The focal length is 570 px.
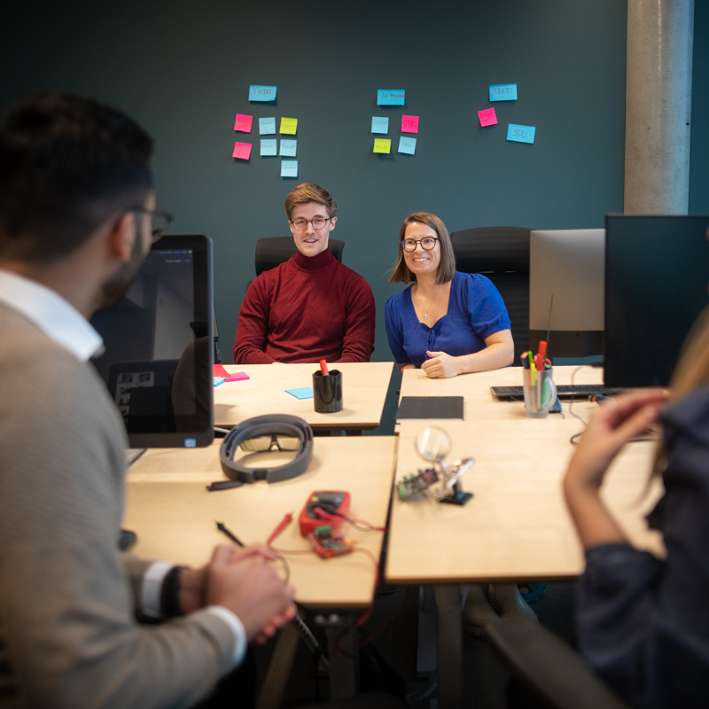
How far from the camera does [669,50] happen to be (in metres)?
2.96

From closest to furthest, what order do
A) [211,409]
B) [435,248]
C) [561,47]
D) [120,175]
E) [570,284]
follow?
[120,175] → [211,409] → [570,284] → [435,248] → [561,47]

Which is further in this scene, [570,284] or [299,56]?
[299,56]

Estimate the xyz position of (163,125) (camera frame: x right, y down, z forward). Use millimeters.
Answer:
(-1183, -1419, 3531)

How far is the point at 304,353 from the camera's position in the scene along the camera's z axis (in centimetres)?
264

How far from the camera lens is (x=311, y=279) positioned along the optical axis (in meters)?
2.73

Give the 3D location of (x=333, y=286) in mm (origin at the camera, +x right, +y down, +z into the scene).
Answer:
(-100, -324, 2727)

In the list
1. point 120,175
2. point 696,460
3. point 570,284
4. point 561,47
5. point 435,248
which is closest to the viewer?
point 696,460

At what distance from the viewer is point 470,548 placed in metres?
0.85

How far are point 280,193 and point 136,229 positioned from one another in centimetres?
291

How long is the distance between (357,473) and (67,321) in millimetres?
670

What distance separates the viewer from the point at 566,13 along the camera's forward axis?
3172mm

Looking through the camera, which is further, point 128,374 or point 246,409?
point 246,409

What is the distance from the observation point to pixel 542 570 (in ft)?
2.59

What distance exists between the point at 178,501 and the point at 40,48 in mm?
3706

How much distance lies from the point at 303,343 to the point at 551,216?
172cm

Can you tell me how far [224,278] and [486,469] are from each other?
280 centimetres

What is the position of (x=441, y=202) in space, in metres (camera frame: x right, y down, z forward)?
(0.52, -0.91, 3.40)

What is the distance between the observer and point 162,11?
3438mm

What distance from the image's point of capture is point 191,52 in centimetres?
345

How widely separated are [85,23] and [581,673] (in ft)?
13.8

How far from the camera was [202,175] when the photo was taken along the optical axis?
3.56 meters

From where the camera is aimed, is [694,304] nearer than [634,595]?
No
